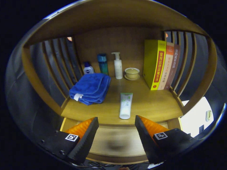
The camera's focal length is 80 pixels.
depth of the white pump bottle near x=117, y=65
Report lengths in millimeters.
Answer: Its depth is about 420 mm.
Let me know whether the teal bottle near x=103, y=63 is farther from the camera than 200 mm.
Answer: Yes
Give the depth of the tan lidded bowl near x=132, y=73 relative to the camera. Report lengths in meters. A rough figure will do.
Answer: The camera is 0.40 m from the tan lidded bowl near x=132, y=73.
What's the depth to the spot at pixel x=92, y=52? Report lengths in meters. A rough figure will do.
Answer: It's about 0.41 m away.
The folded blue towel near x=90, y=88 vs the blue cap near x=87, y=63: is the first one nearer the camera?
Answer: Yes
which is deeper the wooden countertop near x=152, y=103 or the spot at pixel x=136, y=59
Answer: Probably the spot at pixel x=136, y=59.
